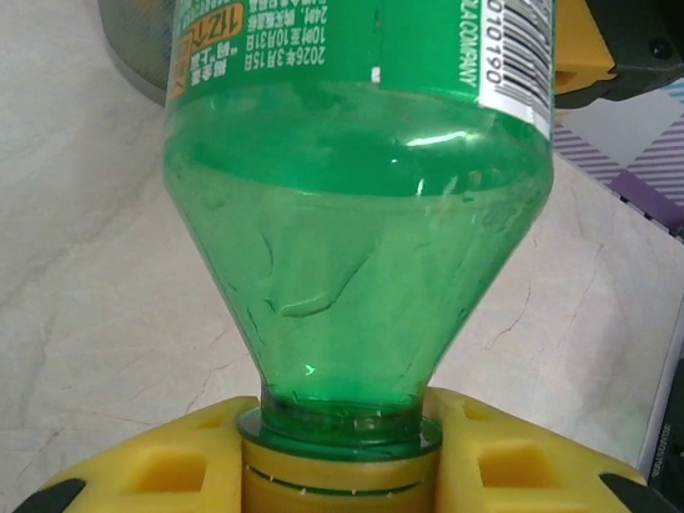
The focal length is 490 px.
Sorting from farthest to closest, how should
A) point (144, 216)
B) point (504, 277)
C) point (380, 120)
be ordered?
point (504, 277) > point (144, 216) > point (380, 120)

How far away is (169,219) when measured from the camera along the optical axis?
0.332m

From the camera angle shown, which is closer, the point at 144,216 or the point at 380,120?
the point at 380,120

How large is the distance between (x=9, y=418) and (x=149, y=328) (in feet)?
0.261

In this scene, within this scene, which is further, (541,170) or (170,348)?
(170,348)

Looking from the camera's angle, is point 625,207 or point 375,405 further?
point 625,207

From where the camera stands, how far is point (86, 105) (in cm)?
36.5

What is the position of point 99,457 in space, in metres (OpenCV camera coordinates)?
(-0.033, 0.028, 0.067)

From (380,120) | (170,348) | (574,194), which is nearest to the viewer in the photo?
(380,120)

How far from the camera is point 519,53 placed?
0.058m

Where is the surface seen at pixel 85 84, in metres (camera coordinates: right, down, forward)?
(-0.202, -0.136, 0.376)

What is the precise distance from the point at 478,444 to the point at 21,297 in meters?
0.288

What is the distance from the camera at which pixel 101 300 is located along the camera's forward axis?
0.947ft

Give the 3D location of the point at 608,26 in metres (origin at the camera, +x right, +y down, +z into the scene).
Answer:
(0.067, -0.058, 0.121)

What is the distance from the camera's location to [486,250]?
62 mm

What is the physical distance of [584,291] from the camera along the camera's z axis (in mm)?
409

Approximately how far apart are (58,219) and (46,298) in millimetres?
58

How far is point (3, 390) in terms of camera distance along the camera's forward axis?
0.249m

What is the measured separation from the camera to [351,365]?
63mm

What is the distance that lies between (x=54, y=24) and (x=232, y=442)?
1.511ft

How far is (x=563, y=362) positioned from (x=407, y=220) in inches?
13.90

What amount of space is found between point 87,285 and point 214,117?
274mm

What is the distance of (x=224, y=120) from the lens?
0.183 ft
